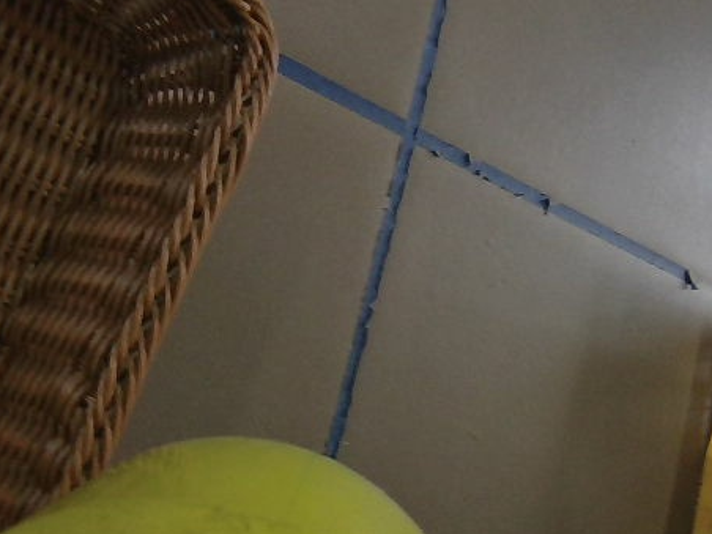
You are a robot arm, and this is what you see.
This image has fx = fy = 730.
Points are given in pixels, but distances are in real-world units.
The point at (x=111, y=167) and the point at (x=144, y=399) sit about 11 cm from each other.
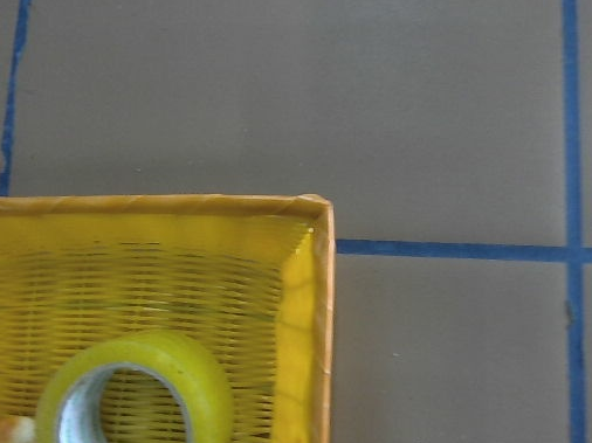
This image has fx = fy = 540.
The point at (x=406, y=427) and the point at (x=248, y=424) sit about 10 cm from each other.
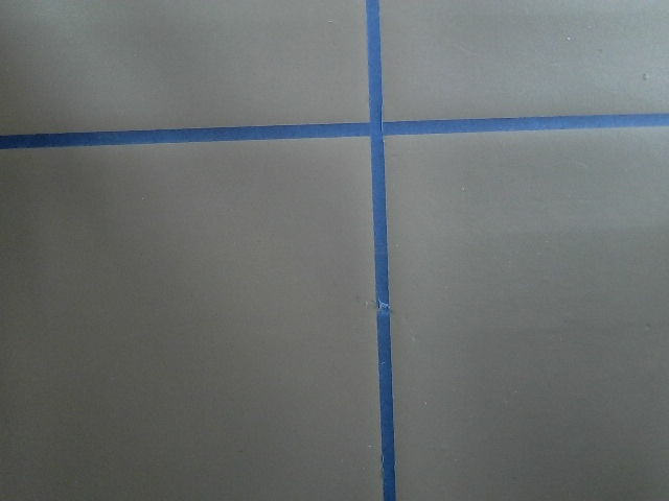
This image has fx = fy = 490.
The point at (x=582, y=342) and the point at (x=305, y=30) sit about 32 cm from each other.
